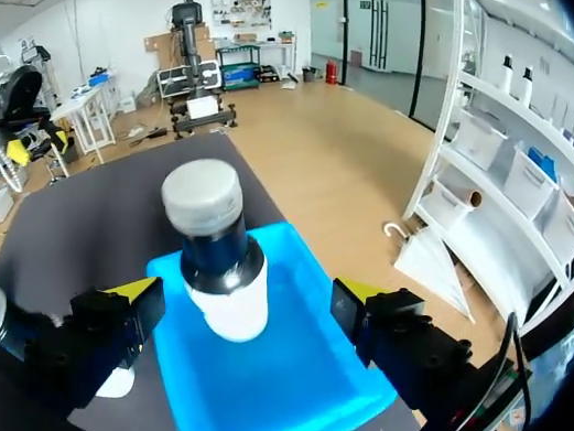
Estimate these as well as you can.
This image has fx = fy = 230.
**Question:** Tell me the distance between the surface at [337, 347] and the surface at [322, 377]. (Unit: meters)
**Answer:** 0.038 m

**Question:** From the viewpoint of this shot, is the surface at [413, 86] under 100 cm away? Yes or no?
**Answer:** No

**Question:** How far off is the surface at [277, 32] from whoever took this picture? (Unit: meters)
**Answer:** 3.418 m

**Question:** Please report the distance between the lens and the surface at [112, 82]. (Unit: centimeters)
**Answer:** 255.9 cm

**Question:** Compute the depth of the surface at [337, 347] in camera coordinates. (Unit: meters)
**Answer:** 0.216 m

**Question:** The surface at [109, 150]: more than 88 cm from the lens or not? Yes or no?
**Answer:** Yes

